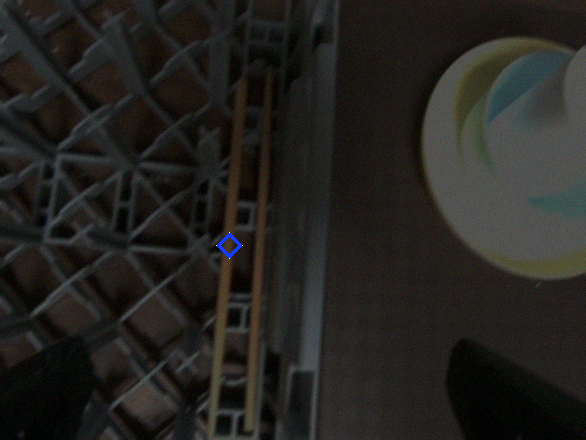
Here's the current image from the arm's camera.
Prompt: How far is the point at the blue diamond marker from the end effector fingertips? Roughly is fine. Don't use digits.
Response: Seventeen centimetres.

